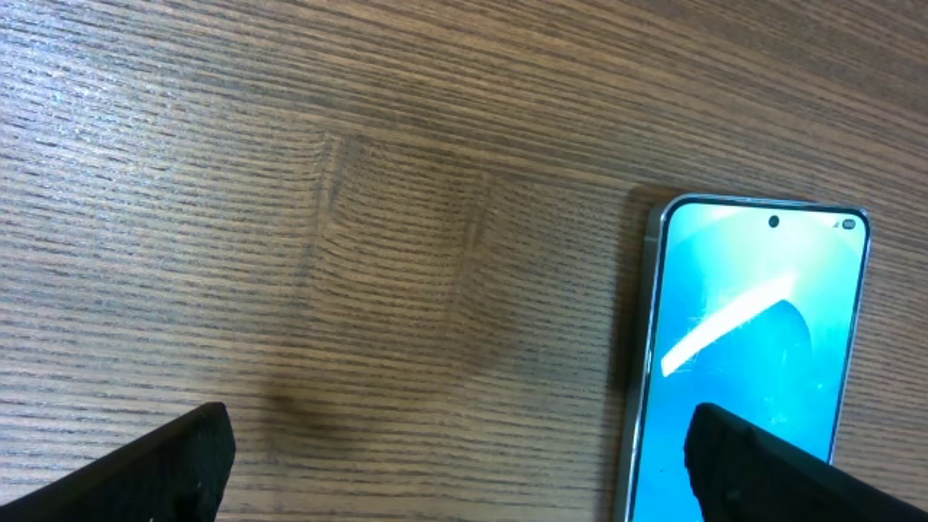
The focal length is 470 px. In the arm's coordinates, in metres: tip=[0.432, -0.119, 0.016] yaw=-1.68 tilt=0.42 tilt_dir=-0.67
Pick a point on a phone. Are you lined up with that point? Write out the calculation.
Phone: pixel (756, 261)
Spot straight below the gripper: (436, 382)
Error right in the picture: about 0.089 m
Error up in the picture: about 0.031 m
Picture right, in the arm's axes = (cos(yaw), sin(yaw)) = (cos(-1.68), sin(-1.68)) = (-0.109, -0.994)
Picture up, in the arm's axes = (-sin(yaw), cos(yaw)) = (0.994, -0.109)
Move = error right * picture right + error up * picture up = 0.089 * (-0.109, -0.994) + 0.031 * (0.994, -0.109) = (0.021, -0.092) m
Target = tip + move = (0.432, -0.119) + (0.021, -0.092) = (0.453, -0.211) m
Distance to move = sqrt(0.021^2 + (-0.092)^2) = 0.094 m
Lined up (within 0.02 m)? 0.094 >= 0.02, so no
